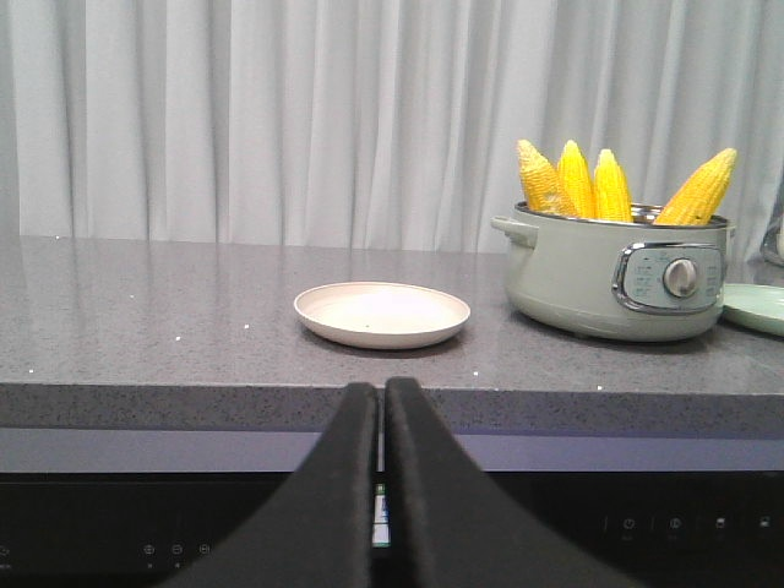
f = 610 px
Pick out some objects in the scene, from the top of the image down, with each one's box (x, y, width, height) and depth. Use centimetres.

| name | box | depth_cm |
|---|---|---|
| yellow corn cob | [517, 140, 61, 77] | 69.2 |
| yellow corn cob | [557, 140, 38, 78] | 79.6 |
| yellow corn cob | [654, 148, 82, 77] | 69.8 |
| yellow corn cob | [594, 149, 38, 73] | 77.8 |
| white shallow bowl | [294, 282, 176, 67] | 69.7 |
| light green plate | [723, 284, 61, 53] | 81.1 |

